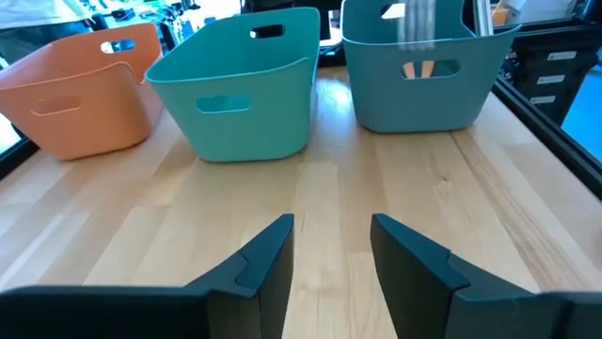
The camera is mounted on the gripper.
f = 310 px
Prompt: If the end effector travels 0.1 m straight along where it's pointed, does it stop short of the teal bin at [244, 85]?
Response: yes

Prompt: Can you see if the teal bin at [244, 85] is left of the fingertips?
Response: yes

